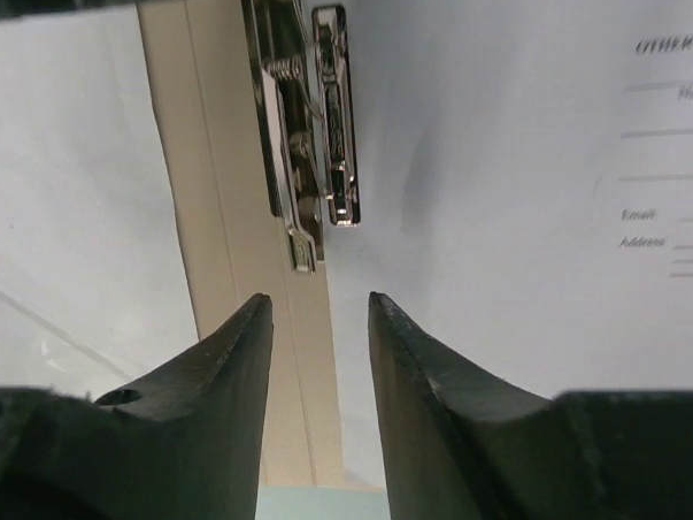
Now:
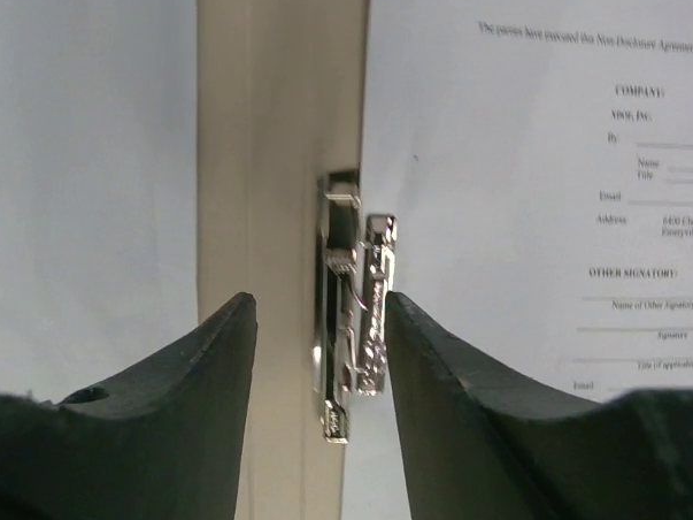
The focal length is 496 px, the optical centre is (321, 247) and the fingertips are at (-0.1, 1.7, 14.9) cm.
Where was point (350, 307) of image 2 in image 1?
[306, 124]
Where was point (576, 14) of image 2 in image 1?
out of view
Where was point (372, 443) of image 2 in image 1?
[351, 277]
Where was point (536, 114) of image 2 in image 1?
out of view
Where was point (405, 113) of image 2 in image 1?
out of view
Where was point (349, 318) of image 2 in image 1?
[307, 134]
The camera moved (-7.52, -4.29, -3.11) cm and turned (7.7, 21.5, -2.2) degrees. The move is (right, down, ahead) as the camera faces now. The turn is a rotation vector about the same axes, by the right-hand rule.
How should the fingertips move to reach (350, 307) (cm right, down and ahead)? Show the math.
Match in image 1: (306, 124)
Lens distortion: small
Corrected for the turn = (306, 124) rotated by (-7.7, -21.5, 2.2) degrees = (115, 182)
Shift in x = 115 − 350 = -235 px
Pixels from centre = 115 − 321 = -206 px
Depth = (focal length × move right − pixels from centre × move ahead) ÷ shift = (496 × (-7.52) − (-206) × (-3.11)) ÷ (-235) = (-3729.92 − 640.66) ÷ (-235) = -4370.58 ÷ (-235) = 18.6 cm
Right of the camera = (x − centre x) × depth ÷ focal length = (350 − 321) × 18.6 ÷ 496 = 1.1 cm
Down from the camera = (y − centre y) × depth ÷ focal length = (307 − 247) × 18.6 ÷ 496 = 2.2 cm
Offset = (right, down, depth) − fingertips = (1.1, 2.2, 18.6) − (-0.1, 1.7, 14.9) = (1.2, 0.5, 3.7) cm
Is that point where the fingertips would close? no
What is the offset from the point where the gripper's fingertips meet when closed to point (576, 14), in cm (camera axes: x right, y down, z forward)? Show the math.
Match in image 1: out of view, so can't triangulate
Depth by eye ≈ 17.5 cm
Right of the camera = (x − centre x) × depth ÷ focal length = (576 − 321) × 17.5 ÷ 496 = 9.0 cm
Down from the camera = (y − centre y) × depth ÷ focal length = (14 − 247) × 17.5 ÷ 496 = -8.2 cm
Offset = (right, down, depth) − fingertips = (9.0, -8.2, 17.5) − (-0.1, 1.7, 14.9) = (9.1, -9.9, 2.6) cm
Is that point where the fingertips would close? no
